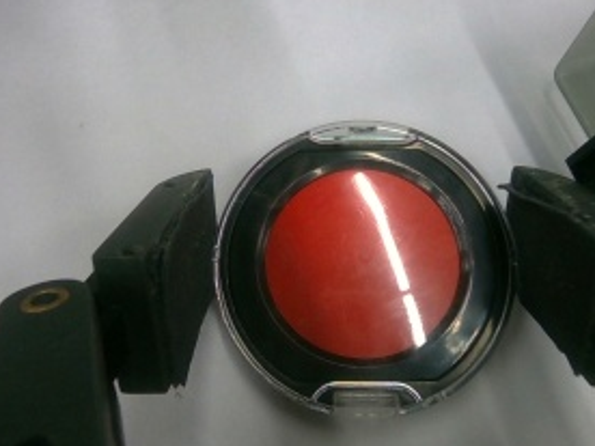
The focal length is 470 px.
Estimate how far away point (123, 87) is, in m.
0.117
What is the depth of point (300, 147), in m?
0.097
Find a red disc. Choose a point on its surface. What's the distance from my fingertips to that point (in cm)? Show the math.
Where the fingertips would meet: at (363, 249), depth ≈ 11.2 cm
Red disc: at (361, 251), depth ≈ 9.4 cm
Forward = object depth - fingertip depth = 9.4 - 11.2 = -1.8 cm
Right of the fingertips ≈ -0.2 cm
Down from the fingertips ≈ -0.1 cm
Distance = √(forward² + right² + down²) = √((-1.8)² + (-0.2)² + (-0.1)²) = 1.8 cm
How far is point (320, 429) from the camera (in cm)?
9.0
